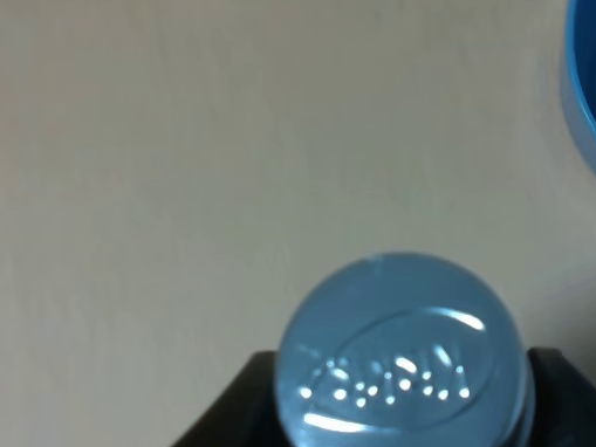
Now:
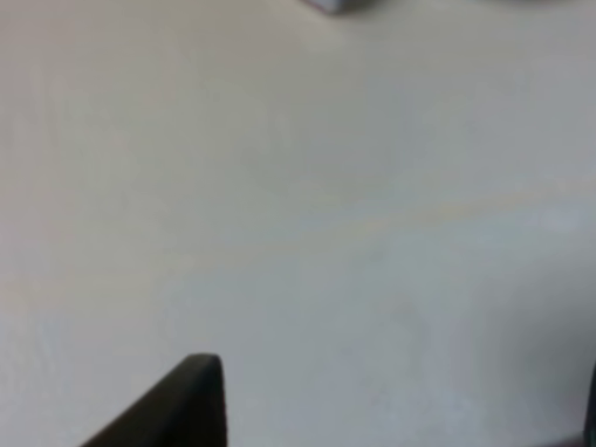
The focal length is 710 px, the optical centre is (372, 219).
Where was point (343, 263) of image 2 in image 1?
out of view
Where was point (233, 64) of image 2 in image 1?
[324, 265]
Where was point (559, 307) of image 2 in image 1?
out of view
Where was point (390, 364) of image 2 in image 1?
out of view
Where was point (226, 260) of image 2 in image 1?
out of view
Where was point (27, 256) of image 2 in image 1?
out of view
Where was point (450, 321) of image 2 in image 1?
out of view
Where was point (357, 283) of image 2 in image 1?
out of view
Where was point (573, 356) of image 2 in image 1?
out of view
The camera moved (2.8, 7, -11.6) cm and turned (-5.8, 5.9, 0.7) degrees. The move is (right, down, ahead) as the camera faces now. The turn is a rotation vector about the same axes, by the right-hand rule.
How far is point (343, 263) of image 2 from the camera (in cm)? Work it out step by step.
Same point in image 1: out of view, so can't triangulate
Estimated depth ≈ 35.7 cm
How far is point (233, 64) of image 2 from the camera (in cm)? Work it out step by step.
Same point in image 1: (324, 265)
Lens distortion: small
Without the rotation = (324, 265) rotated by (5.8, -5.9, -0.7) degrees = (250, 194)
Disparity in y = 194 − 64 = 130 px
Pixels from centre = 194 − 219 = -25 px
Depth = (focal length × move down − pixels from centre × move ahead) / disparity = (710 × 7 − (-25) × (-11.6)) / 130 = (4970 − 290) / 130 = 4680 / 130 = 36.0 cm
